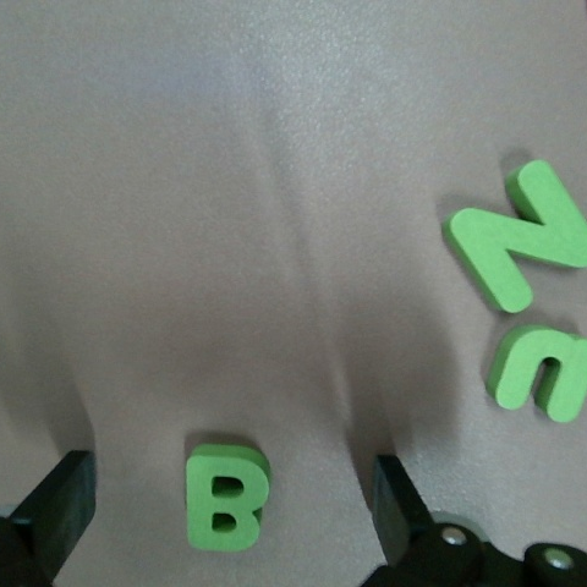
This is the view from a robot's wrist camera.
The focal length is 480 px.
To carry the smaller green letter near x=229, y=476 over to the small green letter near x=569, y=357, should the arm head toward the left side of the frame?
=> no
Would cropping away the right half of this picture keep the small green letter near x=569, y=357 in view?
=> no
